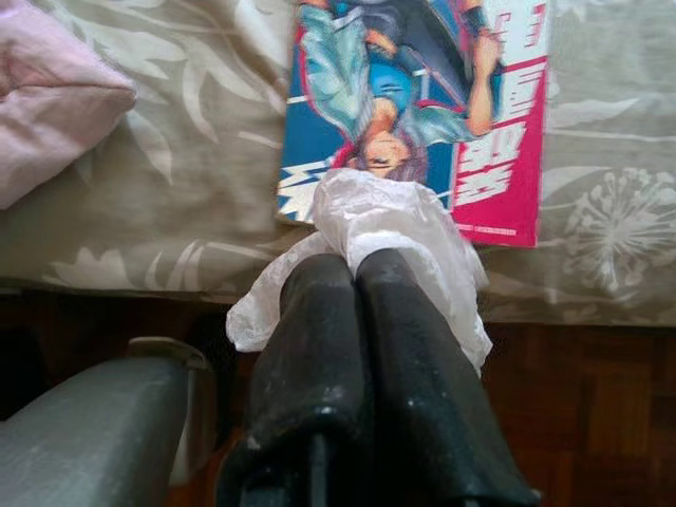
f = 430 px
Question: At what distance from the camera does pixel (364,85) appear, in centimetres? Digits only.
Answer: 23.5

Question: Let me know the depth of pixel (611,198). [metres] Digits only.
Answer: 0.270

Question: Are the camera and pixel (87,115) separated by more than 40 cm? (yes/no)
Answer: no

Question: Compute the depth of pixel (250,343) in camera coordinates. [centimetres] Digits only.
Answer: 12.2

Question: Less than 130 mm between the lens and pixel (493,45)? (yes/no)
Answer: no

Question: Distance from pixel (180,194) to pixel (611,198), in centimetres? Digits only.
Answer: 26.9

